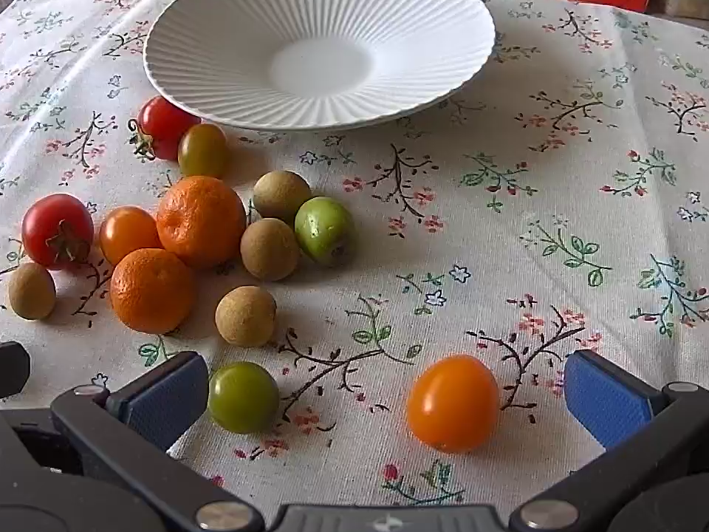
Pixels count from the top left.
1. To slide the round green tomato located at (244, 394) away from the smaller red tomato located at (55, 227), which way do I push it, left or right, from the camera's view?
Right.
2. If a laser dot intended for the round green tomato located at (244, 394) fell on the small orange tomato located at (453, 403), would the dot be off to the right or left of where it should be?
Right.
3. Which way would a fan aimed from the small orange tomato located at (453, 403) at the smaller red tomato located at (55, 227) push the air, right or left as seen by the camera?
Left.
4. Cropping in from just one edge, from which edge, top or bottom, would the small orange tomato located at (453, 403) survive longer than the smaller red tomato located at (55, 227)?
Top.
